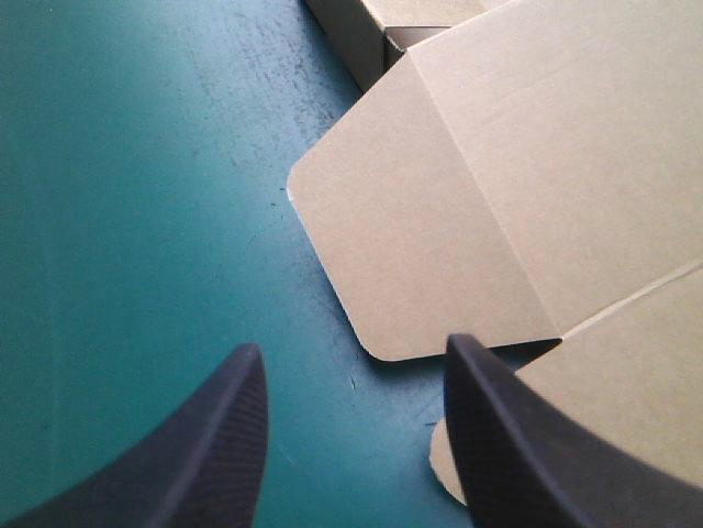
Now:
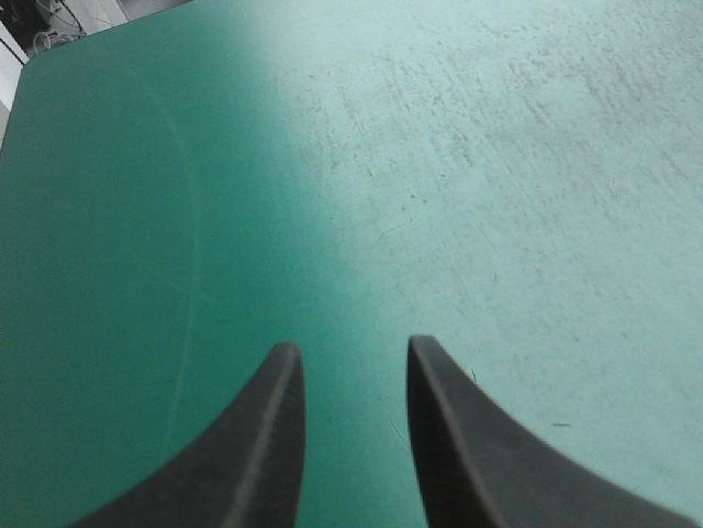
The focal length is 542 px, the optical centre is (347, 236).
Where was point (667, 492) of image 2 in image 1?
hidden
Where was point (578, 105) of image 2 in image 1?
hidden
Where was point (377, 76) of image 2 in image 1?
[231, 37]
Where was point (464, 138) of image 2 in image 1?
[329, 115]
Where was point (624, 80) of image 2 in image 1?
hidden
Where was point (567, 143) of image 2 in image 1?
hidden
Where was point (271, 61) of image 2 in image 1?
[105, 16]
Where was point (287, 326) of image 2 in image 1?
[162, 351]
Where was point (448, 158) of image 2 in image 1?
[315, 141]
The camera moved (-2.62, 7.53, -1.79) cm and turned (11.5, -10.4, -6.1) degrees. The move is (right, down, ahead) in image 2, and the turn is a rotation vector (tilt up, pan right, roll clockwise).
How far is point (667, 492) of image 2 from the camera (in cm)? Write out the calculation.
Match in image 1: hidden, so can't triangulate
Estimated depth ≈ 26.6 cm
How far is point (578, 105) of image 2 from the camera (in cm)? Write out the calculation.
Match in image 1: hidden, so can't triangulate
Estimated depth ≈ 43.8 cm
